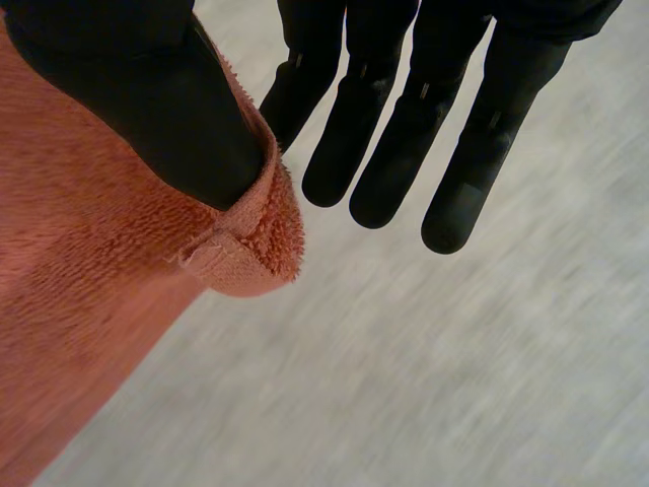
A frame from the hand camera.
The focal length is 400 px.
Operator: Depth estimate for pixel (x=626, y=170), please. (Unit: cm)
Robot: 52.4 cm.
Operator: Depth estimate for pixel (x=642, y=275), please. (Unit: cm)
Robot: 51.0 cm.
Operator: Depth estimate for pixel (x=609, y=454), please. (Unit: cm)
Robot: 49.1 cm.
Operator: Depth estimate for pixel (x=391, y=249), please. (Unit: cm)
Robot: 55.7 cm.
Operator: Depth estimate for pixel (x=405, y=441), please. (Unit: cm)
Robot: 53.4 cm.
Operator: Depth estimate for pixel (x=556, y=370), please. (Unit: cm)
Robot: 51.2 cm.
